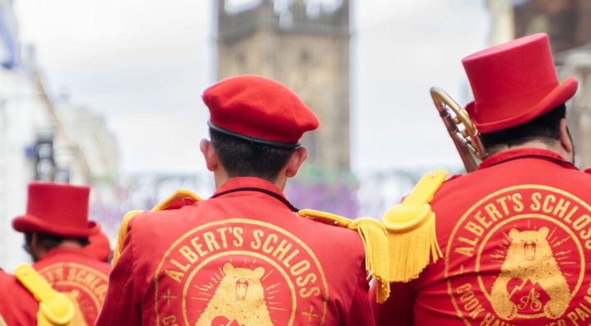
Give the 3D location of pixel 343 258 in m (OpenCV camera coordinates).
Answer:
(0.14, 0.27, 5.27)

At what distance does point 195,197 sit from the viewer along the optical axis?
550cm

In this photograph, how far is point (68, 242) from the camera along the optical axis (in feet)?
27.6

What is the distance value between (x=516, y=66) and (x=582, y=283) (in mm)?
690

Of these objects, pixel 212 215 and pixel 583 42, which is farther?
pixel 583 42

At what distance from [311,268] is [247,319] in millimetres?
238

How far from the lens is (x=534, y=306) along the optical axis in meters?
5.32

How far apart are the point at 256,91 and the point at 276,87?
0.11 meters

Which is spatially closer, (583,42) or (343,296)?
(343,296)

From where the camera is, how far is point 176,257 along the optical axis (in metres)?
5.18

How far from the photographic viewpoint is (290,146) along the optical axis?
5.35 m

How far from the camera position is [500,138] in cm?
560

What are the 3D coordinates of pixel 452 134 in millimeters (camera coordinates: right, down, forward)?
(493, -90, 5713)

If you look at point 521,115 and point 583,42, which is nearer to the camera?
point 521,115

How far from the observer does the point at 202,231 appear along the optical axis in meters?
5.22

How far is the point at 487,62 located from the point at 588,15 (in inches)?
2144

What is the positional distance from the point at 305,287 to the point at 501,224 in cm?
65

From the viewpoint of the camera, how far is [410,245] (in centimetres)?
538

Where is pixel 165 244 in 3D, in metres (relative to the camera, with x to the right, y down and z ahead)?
(-0.37, 0.23, 5.21)

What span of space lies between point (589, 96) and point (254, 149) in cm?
4571

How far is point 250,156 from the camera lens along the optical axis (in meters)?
5.35
